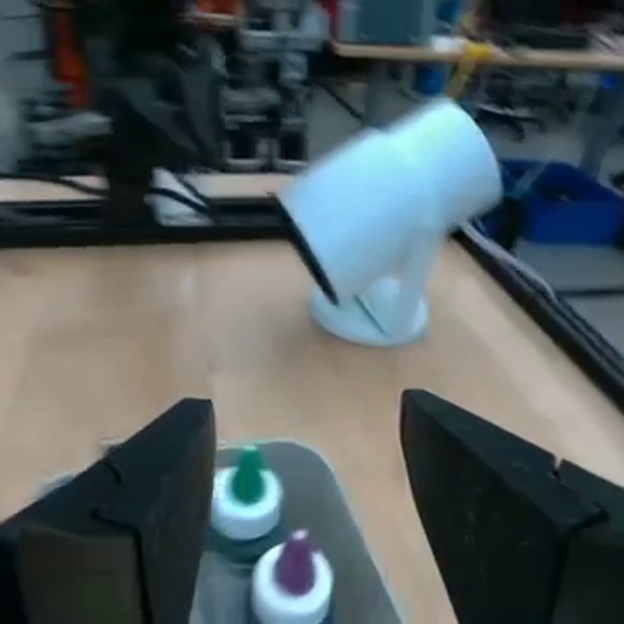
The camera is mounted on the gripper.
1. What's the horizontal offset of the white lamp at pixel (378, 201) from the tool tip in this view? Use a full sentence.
Measured sideways from the fingers, the position of the white lamp at pixel (378, 201) is 3 in to the right.
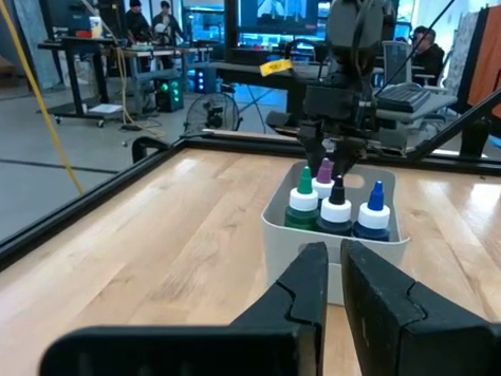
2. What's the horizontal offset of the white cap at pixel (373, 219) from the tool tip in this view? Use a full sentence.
Measured sideways from the fingers, the position of the white cap at pixel (373, 219) is 2 in to the right.
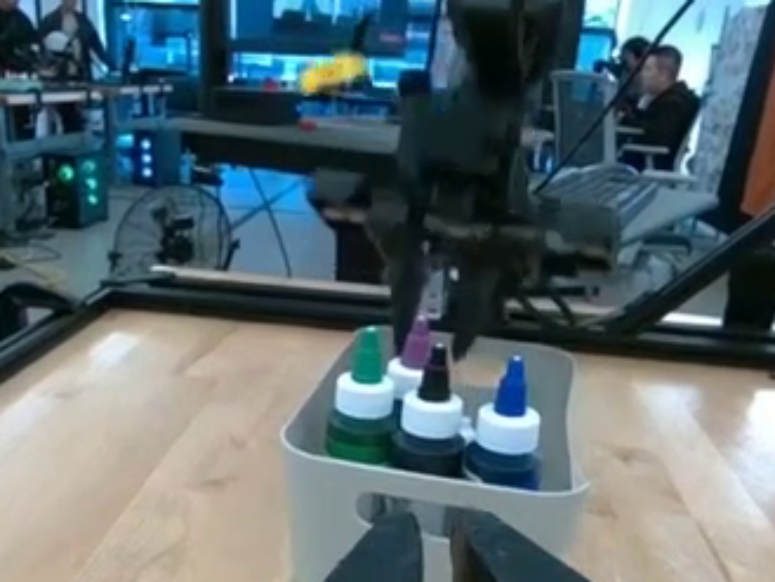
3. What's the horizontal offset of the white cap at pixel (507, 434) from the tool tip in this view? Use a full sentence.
Measured sideways from the fingers, the position of the white cap at pixel (507, 434) is 2 in to the right.
